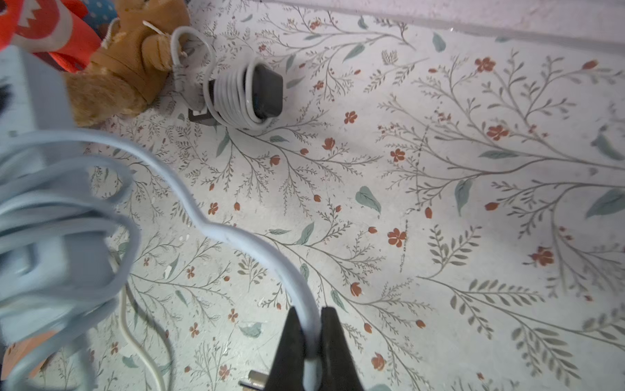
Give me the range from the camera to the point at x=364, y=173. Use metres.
about 0.256 metres
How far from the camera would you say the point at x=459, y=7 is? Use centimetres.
about 28.1 centimetres
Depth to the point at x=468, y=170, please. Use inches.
about 8.7 inches
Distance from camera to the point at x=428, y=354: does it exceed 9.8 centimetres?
yes
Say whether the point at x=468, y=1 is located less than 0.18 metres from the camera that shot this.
no
